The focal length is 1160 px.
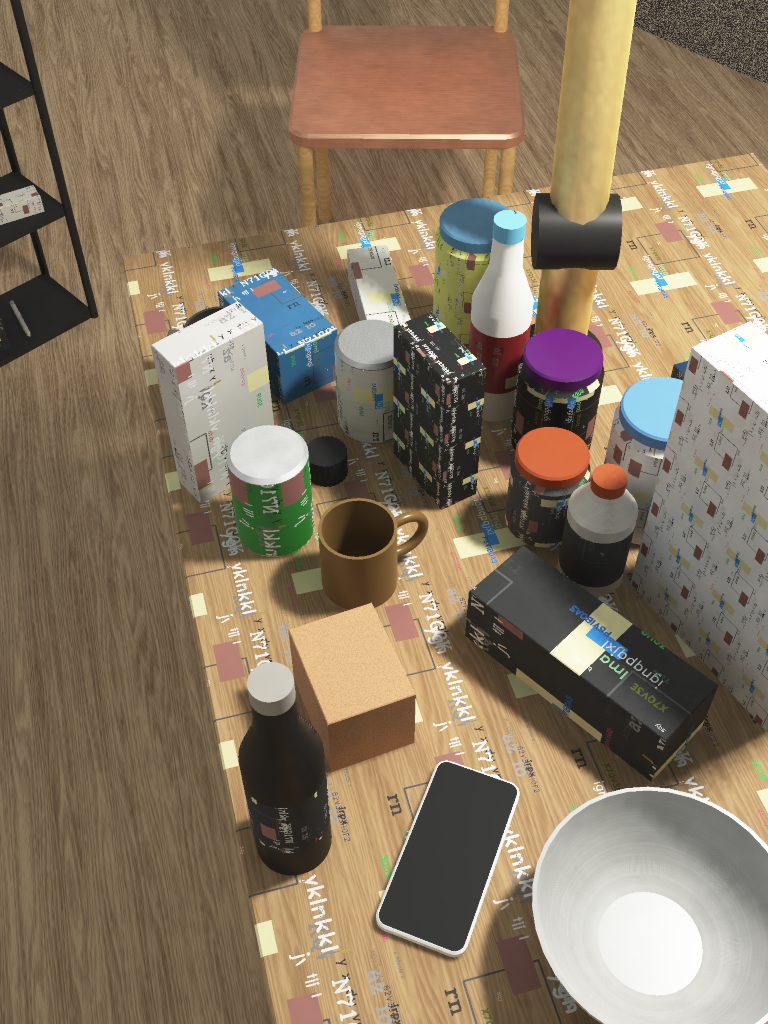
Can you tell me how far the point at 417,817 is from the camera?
3.007ft

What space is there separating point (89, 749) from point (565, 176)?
1.193 m

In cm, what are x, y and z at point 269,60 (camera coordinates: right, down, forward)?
(-31.7, -125.0, 320.1)

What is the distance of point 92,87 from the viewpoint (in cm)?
311.2

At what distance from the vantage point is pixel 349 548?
1094mm

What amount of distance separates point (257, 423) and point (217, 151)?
198.7 centimetres

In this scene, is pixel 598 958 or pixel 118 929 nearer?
pixel 598 958

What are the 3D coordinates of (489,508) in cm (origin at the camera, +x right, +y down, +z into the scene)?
(10.4, -0.3, 113.7)

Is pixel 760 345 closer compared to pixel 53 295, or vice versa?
pixel 760 345

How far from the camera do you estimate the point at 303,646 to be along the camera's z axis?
93.9cm

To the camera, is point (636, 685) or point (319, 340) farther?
point (319, 340)

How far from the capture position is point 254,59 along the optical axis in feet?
10.514

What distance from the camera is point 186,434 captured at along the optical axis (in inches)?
42.10

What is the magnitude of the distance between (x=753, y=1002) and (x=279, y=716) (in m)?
0.385

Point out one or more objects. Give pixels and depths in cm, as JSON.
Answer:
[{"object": "cap", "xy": [327, 461], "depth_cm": 113.8}]

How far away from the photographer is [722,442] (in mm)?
868

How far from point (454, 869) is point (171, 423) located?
1.582 feet

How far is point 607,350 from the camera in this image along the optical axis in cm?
128.6
